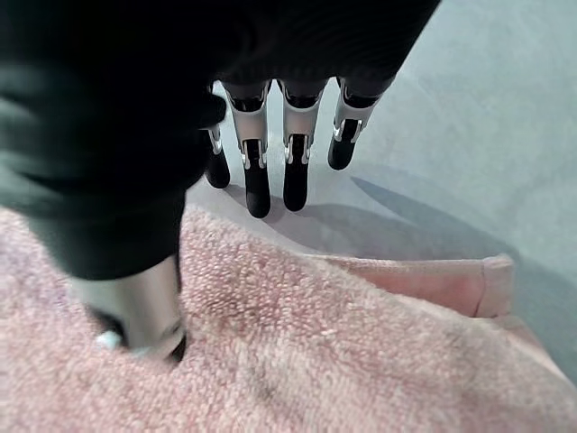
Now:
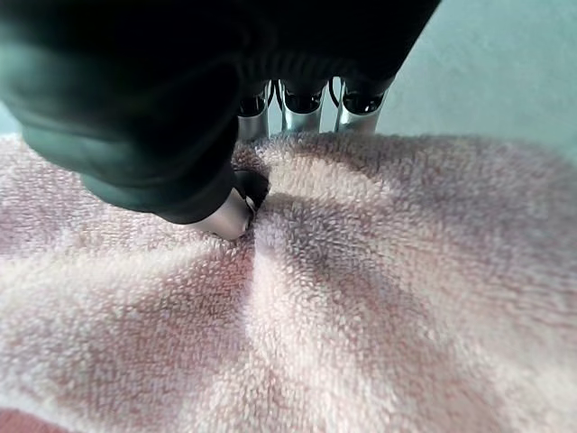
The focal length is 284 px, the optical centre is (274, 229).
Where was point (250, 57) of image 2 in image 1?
on the gripper
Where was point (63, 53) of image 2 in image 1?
on the gripper
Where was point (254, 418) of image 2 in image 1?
out of view
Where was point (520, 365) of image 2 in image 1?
out of view
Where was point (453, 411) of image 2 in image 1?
out of view
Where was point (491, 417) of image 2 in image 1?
out of view
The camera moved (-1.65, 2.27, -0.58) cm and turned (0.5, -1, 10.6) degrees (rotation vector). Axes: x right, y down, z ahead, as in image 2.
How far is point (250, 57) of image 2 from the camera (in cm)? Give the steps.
Same point in image 1: it moves with the camera, so can't triangulate
Depth by eye ≈ 6.8 cm
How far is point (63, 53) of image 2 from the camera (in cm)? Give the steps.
Same point in image 1: it moves with the camera, so can't triangulate
Depth by eye ≈ 4.3 cm
